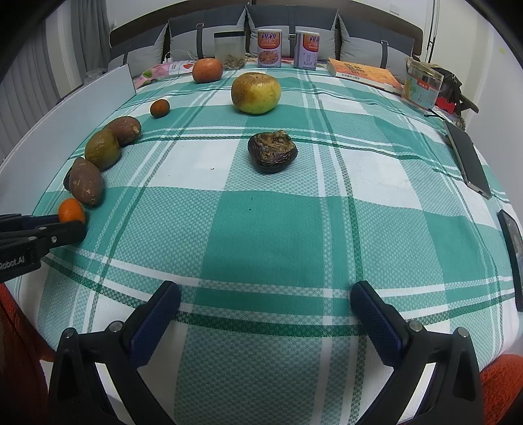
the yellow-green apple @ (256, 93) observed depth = 0.20 m
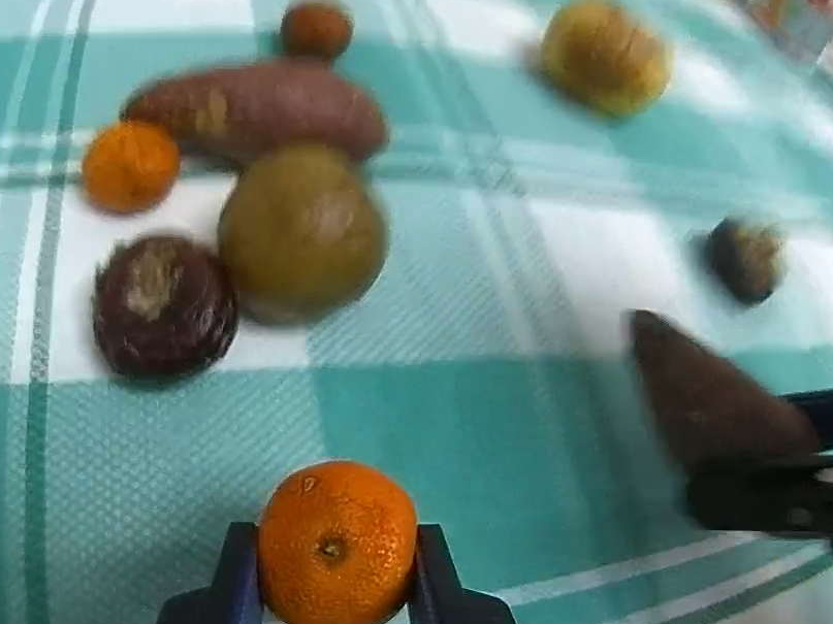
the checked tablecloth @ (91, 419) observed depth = 0.17 m
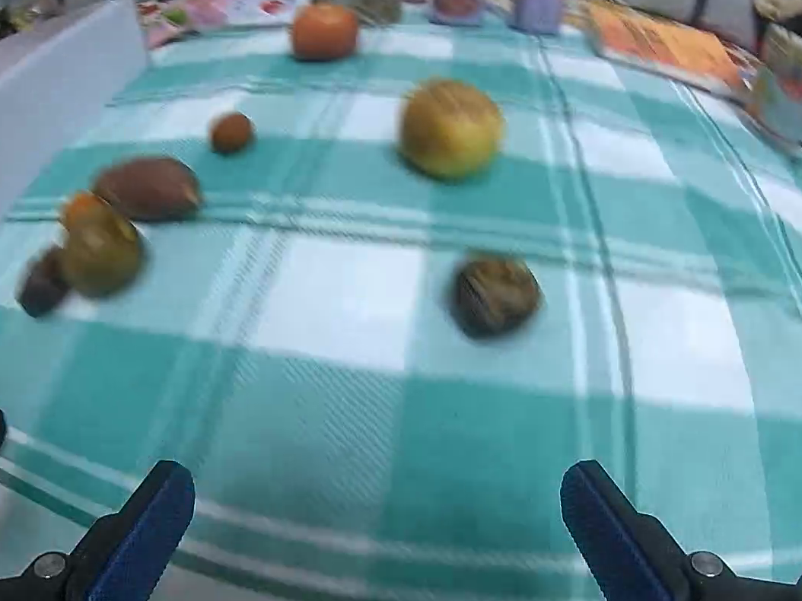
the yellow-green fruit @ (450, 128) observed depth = 0.24 m
